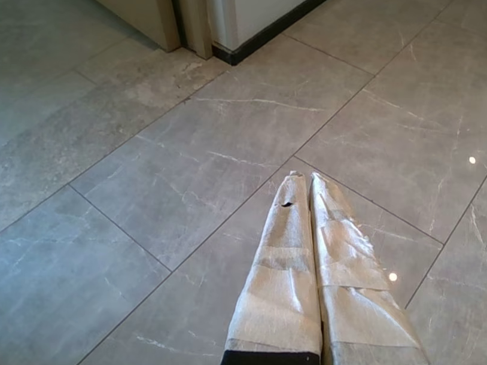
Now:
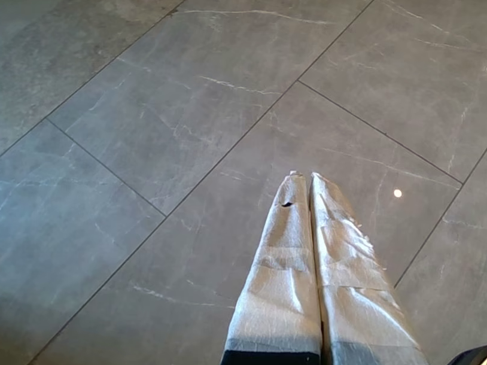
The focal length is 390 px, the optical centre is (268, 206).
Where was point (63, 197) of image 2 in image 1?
[77, 253]
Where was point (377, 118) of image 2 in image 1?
[364, 187]
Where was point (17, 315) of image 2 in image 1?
[21, 364]
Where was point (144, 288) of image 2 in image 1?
[147, 338]
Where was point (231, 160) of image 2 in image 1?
[233, 222]
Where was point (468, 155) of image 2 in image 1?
[447, 219]
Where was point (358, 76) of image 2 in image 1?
[346, 153]
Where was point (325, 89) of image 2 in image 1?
[318, 163]
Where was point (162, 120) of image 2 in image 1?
[172, 187]
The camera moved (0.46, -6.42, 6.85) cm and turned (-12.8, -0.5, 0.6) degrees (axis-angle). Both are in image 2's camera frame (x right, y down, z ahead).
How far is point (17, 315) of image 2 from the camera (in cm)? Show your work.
Same point in image 1: (21, 364)
Lens distortion: small
Corrected for the turn = (21, 364) rotated by (12.8, 0.5, -0.6) degrees = (42, 271)
Parallax in y = 271 - 315 = -44 px
Pixels from centre = 271 - 206 = 65 px
Depth = (focal length × move down - pixels from centre × move ahead) / parallax = (390 × (-6.42) - 65 × 6.85) / (-44) = (-2503.8 - 445.25) / (-44) = -2949.05 / (-44) = 67.0 cm
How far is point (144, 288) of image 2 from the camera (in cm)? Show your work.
Same point in image 1: (147, 338)
Lens distortion: small
Corrected for the turn = (147, 338) rotated by (12.8, 0.5, -0.6) degrees = (157, 247)
Parallax in y = 247 - 288 = -41 px
Pixels from centre = 247 - 206 = 41 px
Depth = (focal length × move down - pixels from centre × move ahead) / parallax = (390 × (-6.42) - 41 × 6.85) / (-41) = (-2503.8 - 280.85) / (-41) = -2784.65 / (-41) = 67.9 cm
